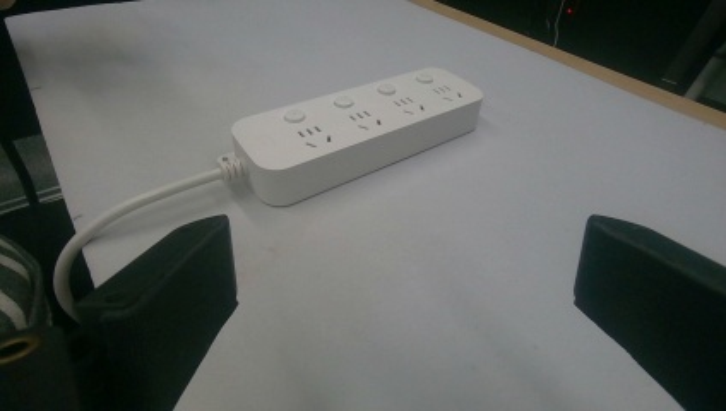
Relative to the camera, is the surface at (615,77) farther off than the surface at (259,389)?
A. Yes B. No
A. Yes
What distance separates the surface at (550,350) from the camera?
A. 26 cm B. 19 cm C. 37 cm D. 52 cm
B. 19 cm
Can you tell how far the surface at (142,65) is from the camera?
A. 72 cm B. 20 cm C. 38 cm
C. 38 cm
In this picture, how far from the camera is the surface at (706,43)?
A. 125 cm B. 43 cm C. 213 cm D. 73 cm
A. 125 cm
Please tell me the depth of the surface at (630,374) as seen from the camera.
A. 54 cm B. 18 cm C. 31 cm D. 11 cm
B. 18 cm
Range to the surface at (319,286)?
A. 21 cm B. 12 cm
A. 21 cm
